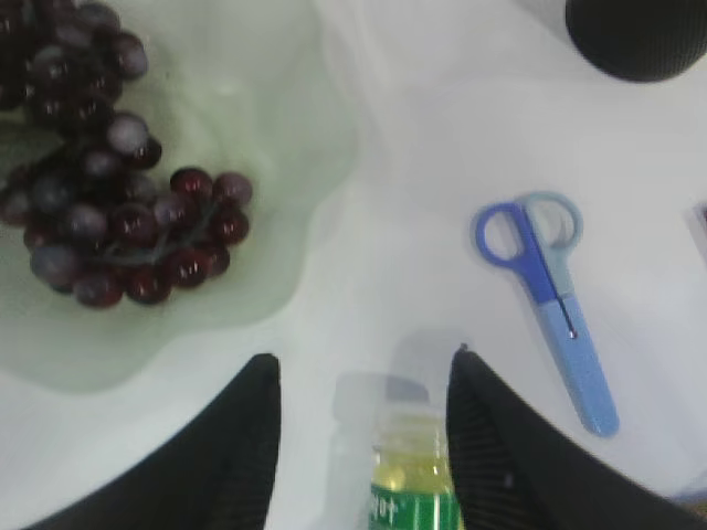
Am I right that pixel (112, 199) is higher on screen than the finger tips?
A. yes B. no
A
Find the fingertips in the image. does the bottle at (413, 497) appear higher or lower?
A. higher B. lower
B
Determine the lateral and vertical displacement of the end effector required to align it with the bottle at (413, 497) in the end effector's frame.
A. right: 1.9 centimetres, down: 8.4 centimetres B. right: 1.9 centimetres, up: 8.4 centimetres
A
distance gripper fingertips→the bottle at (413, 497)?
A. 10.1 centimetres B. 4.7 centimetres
A
